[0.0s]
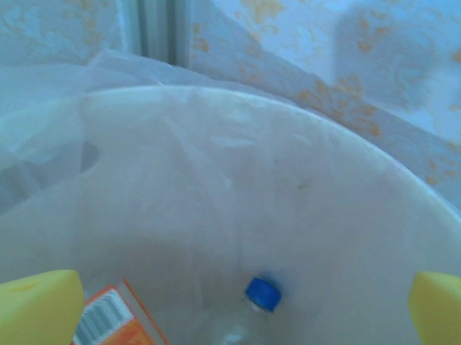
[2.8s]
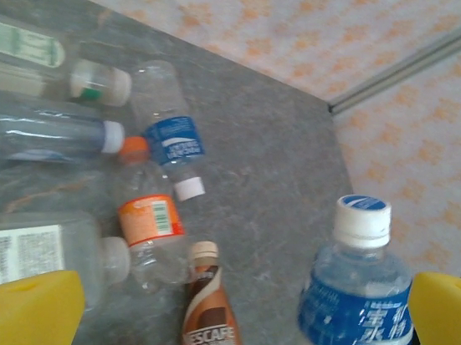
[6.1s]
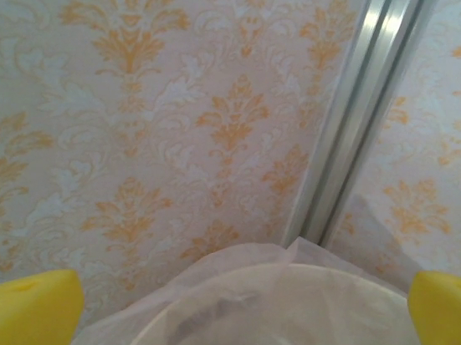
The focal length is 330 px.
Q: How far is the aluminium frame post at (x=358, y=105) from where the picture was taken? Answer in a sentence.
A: The depth at the aluminium frame post at (x=358, y=105) is 26.3 cm.
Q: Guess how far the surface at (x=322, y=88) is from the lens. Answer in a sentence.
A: The distance from the camera to the surface at (x=322, y=88) is 25.8 cm.
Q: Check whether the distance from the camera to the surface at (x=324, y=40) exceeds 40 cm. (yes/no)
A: No
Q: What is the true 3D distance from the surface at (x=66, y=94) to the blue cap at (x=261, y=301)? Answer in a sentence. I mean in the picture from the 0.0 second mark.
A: The Euclidean distance from the surface at (x=66, y=94) to the blue cap at (x=261, y=301) measures 21.2 cm.
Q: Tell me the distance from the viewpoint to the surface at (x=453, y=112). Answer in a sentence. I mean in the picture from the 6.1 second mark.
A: The distance between the lens and the surface at (x=453, y=112) is 23.0 cm.
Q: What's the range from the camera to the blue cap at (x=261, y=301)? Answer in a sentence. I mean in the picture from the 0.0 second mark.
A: In camera coordinates, the blue cap at (x=261, y=301) has a depth of 27.5 cm.
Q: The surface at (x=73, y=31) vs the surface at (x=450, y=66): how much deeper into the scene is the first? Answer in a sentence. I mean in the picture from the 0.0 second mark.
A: With the surface at (x=450, y=66) set to zero depth, the surface at (x=73, y=31) sits at 5.0 cm.
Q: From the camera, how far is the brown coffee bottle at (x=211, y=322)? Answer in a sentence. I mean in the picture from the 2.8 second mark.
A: In camera coordinates, the brown coffee bottle at (x=211, y=322) has a depth of 31.7 cm.
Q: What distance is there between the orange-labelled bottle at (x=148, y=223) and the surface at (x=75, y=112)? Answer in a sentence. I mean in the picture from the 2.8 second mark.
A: The vector from the orange-labelled bottle at (x=148, y=223) to the surface at (x=75, y=112) has a length of 11.8 cm.
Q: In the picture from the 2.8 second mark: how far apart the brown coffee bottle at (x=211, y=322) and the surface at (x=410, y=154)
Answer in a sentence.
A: As the crow flies, the brown coffee bottle at (x=211, y=322) to the surface at (x=410, y=154) is 62.1 cm.
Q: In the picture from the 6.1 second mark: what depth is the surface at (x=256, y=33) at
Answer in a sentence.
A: The distance between the camera and the surface at (x=256, y=33) comes out to 19.6 cm.
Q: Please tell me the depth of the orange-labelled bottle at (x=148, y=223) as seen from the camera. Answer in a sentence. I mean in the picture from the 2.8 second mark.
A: The photo places the orange-labelled bottle at (x=148, y=223) at a depth of 30.2 cm.
